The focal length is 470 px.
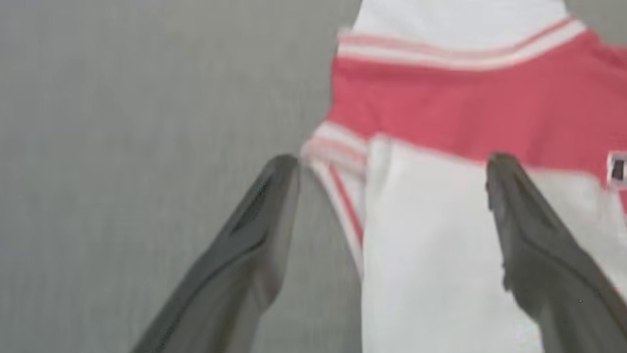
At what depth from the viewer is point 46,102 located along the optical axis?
22.8 centimetres

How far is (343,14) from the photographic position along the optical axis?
282mm

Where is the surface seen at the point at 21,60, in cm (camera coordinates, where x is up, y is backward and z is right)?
(5.6, -24.3, -13.9)

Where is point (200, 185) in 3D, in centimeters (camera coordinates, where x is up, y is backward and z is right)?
(-0.3, -20.6, -4.6)

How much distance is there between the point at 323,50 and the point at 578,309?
0.22 meters

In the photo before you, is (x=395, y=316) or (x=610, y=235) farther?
(x=610, y=235)

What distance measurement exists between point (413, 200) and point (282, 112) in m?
0.08

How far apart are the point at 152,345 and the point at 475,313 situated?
140mm

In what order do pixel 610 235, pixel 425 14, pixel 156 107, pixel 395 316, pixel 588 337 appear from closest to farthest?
1. pixel 588 337
2. pixel 395 316
3. pixel 610 235
4. pixel 156 107
5. pixel 425 14

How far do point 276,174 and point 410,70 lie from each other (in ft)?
0.56

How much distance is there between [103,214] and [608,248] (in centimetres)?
20.9

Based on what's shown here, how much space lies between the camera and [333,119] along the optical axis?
0.23 m

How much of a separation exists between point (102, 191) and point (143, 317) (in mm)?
56

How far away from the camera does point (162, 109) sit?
0.23 meters

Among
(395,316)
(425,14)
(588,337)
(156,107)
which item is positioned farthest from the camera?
(425,14)

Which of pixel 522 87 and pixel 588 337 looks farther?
pixel 522 87

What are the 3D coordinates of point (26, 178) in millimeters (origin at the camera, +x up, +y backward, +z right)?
(0, -205, -113)

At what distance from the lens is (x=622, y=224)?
204mm

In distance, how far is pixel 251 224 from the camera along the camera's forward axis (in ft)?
0.28

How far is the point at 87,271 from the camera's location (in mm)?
185

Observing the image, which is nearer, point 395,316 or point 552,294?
point 552,294

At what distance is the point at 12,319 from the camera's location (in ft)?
0.58

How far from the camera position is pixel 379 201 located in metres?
0.20
